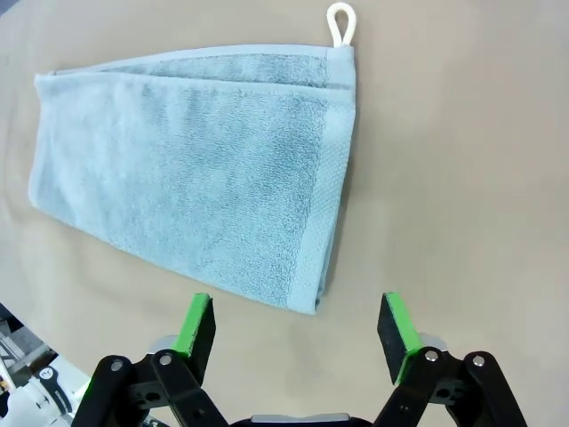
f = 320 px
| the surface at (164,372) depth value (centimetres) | 8.4 |
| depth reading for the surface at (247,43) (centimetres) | 20.4 |
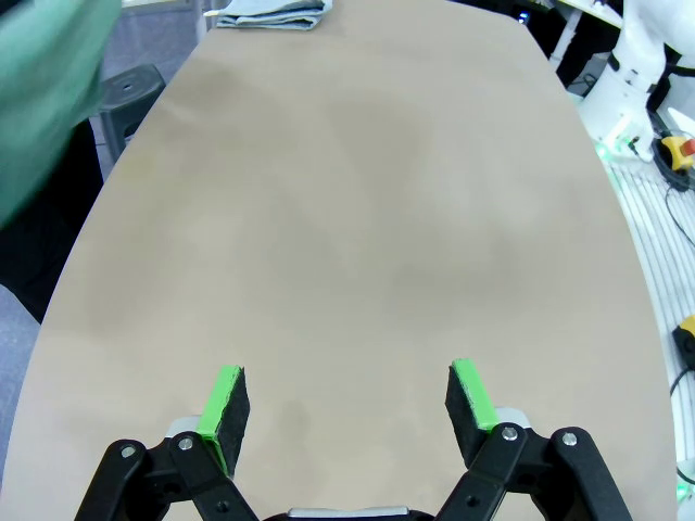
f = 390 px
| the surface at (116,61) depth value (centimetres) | 202.2 |
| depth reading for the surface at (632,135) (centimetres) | 63.7 |
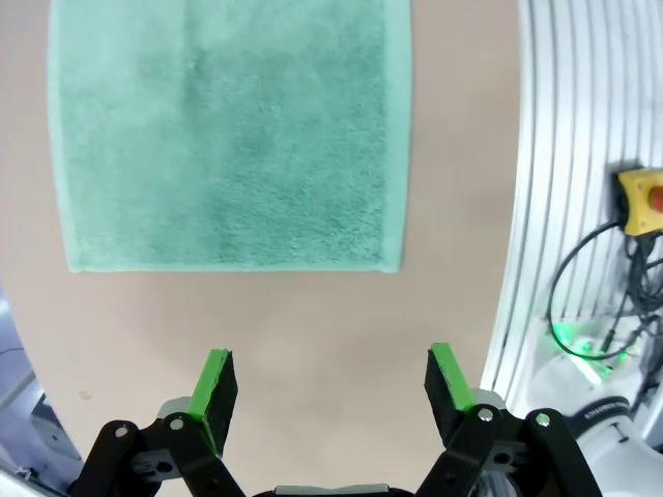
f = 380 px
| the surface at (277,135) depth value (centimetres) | 28.2 |
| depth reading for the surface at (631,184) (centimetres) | 35.1 |
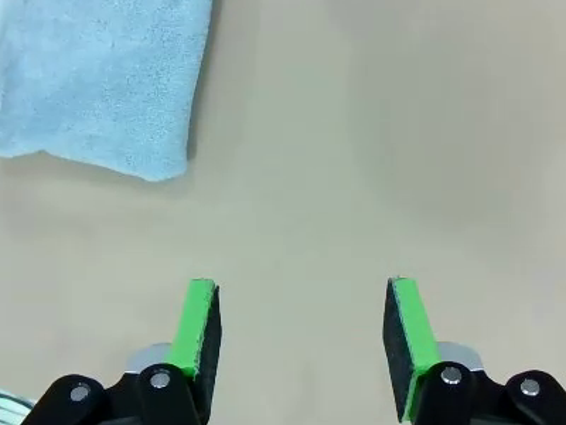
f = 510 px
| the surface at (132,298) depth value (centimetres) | 39.9 |
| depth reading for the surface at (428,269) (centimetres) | 37.4 |
